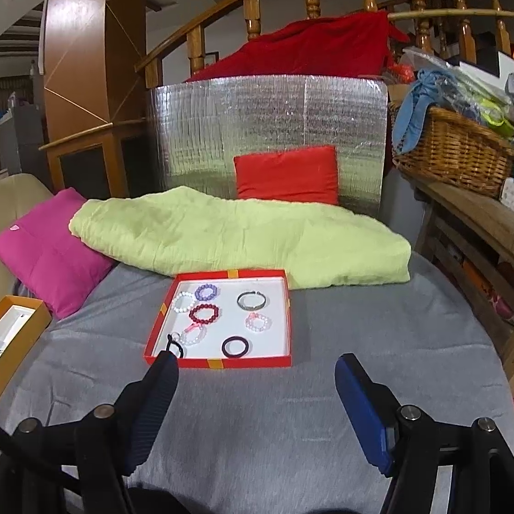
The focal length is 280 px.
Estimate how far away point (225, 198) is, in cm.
121.8
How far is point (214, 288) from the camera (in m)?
0.661
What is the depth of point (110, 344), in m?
0.523
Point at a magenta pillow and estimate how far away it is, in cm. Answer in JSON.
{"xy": [53, 251], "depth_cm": 62.8}
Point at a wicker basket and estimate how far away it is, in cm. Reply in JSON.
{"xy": [452, 150], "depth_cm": 57.0}
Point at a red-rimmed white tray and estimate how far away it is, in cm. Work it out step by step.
Pixel: (287, 306)
Edges: (155, 321), (290, 317)
Apparent size = √((290 − 155)² + (321 − 317)²) = 135 px
True size ≈ 27.8 cm
Distance from the camera = focal length × true size ÷ apparent size = 280 × 27.8 ÷ 135 = 57.7 cm
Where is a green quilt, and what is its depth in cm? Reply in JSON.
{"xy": [241, 237], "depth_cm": 69.0}
